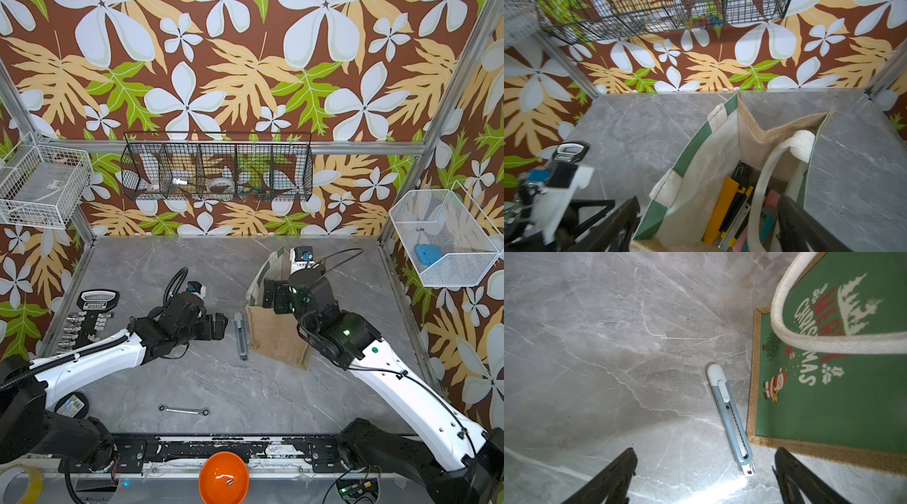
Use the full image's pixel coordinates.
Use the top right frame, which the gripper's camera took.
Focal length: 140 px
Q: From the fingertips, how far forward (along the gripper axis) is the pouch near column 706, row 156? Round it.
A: The pouch near column 706, row 156: 14 cm.
